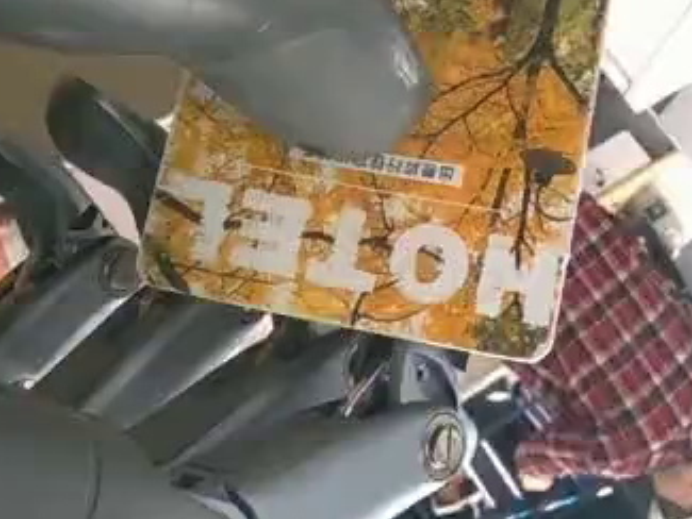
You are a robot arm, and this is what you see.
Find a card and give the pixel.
[495, 67]
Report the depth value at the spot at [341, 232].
123 mm
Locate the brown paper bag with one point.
I can't tell, because I don't see any brown paper bag.
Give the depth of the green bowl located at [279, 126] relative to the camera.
I can't spot any green bowl.
